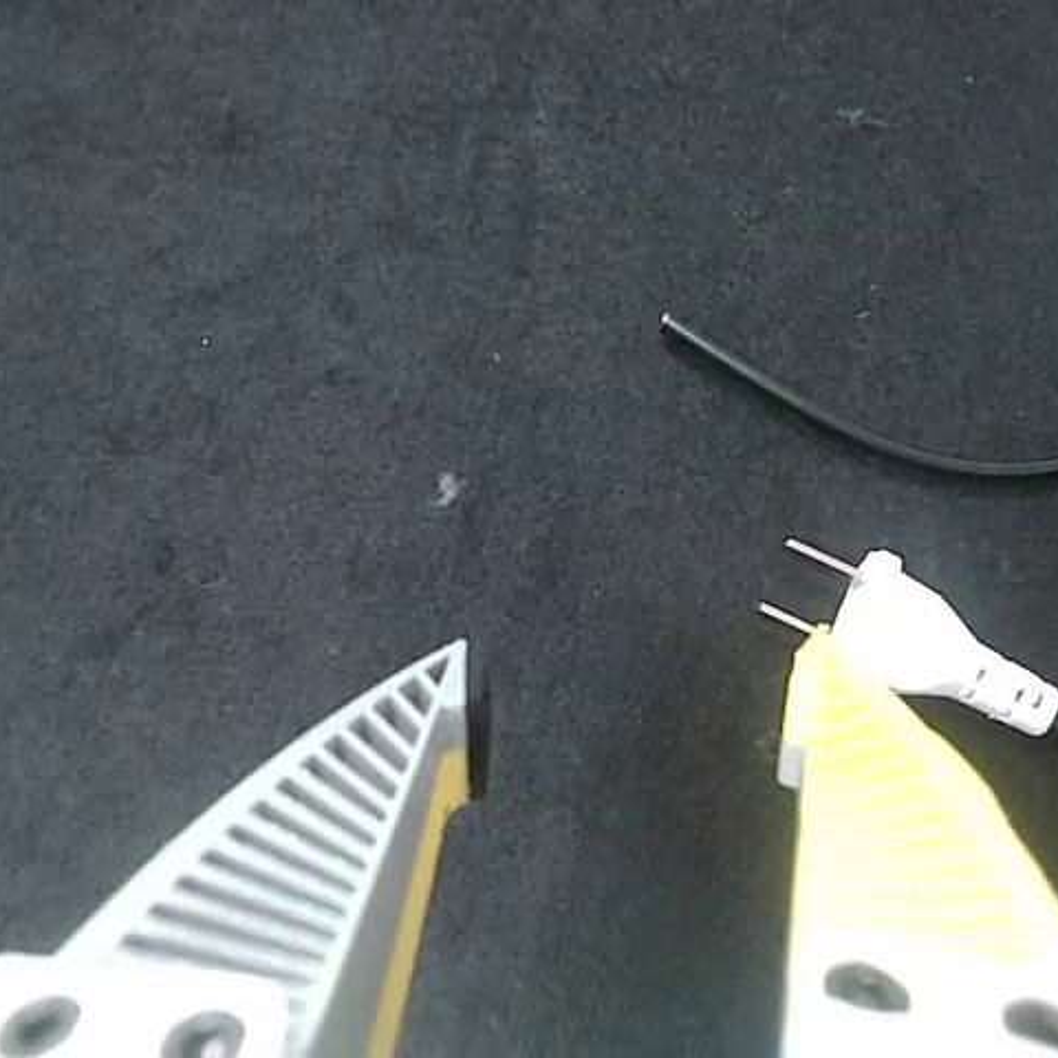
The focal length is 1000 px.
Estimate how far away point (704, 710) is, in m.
0.175
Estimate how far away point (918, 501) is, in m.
0.184
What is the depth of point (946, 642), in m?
0.167
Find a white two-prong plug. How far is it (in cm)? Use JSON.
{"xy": [893, 627], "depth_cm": 16.7}
